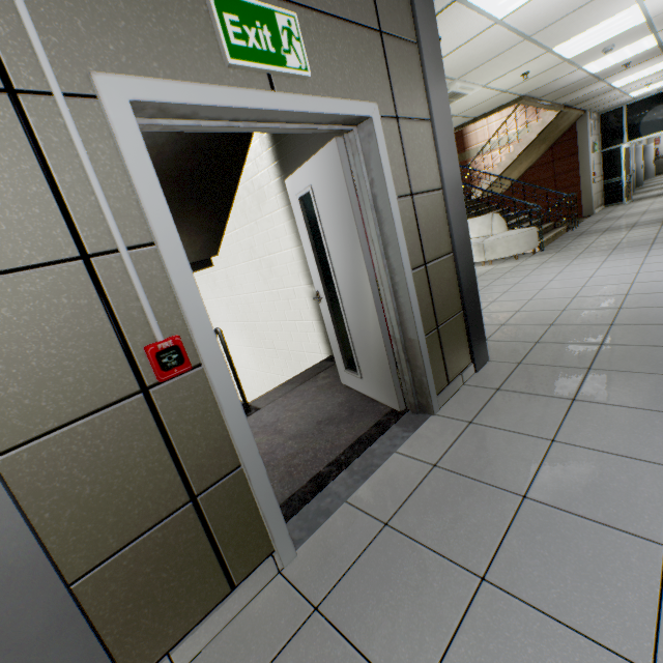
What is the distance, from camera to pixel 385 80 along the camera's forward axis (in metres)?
2.15

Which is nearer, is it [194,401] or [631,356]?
[194,401]

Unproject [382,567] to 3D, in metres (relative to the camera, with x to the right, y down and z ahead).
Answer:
(0.23, 1.07, 1.51)

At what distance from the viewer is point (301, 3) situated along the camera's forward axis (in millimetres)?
1695

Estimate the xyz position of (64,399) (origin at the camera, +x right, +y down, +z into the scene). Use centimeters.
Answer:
(-87, 22, 108)

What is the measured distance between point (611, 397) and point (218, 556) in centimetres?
253

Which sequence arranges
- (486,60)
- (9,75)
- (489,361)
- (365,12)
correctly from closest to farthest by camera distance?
(9,75) → (365,12) → (489,361) → (486,60)

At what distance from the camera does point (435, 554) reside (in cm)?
150

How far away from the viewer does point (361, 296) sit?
2.60 meters

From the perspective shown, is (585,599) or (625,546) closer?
(585,599)

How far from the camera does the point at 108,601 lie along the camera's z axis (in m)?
1.17

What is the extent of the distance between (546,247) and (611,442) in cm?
765

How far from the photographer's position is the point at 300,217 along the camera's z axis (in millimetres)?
3018

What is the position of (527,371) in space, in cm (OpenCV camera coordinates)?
(166, 34, 280)

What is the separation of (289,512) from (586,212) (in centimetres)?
1426

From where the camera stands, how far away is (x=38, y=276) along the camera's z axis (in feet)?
3.40

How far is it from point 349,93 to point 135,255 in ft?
5.10

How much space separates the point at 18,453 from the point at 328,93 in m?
2.09

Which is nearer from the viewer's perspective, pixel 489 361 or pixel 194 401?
pixel 194 401

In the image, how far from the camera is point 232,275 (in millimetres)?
5719

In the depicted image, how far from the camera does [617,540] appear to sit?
53.4 inches

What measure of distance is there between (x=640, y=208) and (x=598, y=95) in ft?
11.5

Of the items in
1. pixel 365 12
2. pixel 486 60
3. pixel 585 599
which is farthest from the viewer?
pixel 486 60
